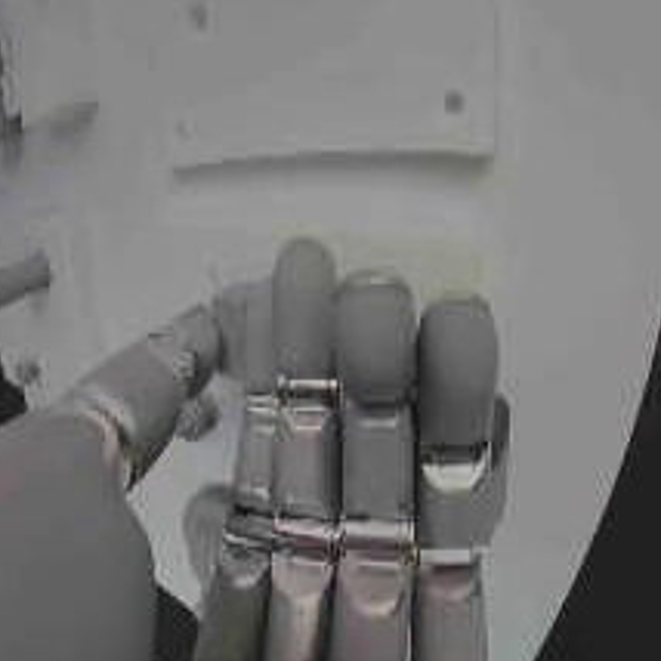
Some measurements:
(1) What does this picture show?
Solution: A grey robot hand with jointed fingers is held in front of a pale surface that has a raised rectangular panel, with dark areas near the edges.
(2) Please tell me the depth of the plate at column 359, row 10 as seen from the camera. Measure in cm.
Solution: 10.8 centimeters
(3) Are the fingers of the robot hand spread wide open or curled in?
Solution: The fingers look partly curled in rather than spread wide open.
(4) Identify whichever of pixel column 350, row 137 and pixel column 50, row 149 lies farther from the camera.
Solution: Pixel column 50, row 149
(5) Estimate how far from the lens pixel column 217, row 437 is. Measure in cm.
Solution: 17.5 centimeters
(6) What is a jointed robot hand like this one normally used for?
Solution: Grasping and handling objects.
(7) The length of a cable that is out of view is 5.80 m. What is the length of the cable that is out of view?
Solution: The cable is 5.80 m long.
